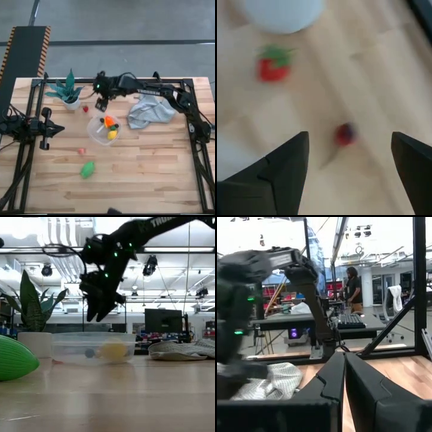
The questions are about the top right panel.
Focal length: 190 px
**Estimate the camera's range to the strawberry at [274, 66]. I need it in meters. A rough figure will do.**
0.20

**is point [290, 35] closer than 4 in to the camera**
no

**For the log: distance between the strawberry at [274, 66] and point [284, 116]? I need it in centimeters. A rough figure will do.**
5

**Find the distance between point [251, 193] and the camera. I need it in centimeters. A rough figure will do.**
5

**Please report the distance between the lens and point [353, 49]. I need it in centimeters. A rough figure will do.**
23

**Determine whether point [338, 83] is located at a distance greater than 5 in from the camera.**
yes

